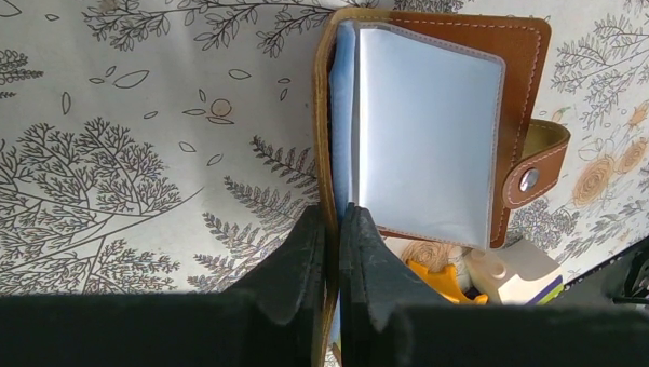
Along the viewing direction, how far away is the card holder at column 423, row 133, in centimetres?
That's 15.5 centimetres.

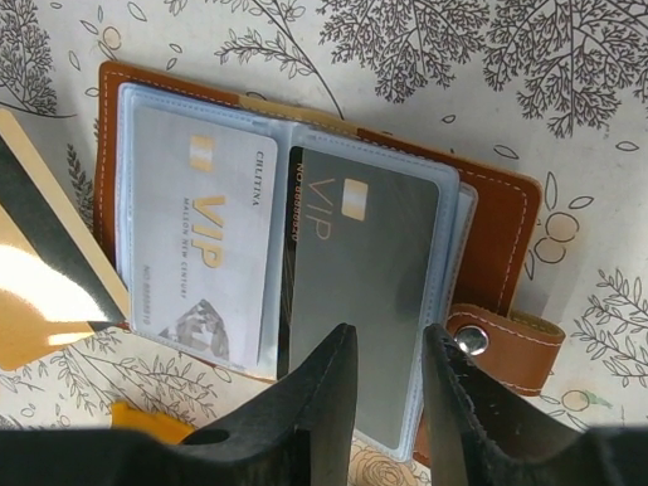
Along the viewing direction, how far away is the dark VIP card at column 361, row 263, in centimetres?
That's 16.7 centimetres.

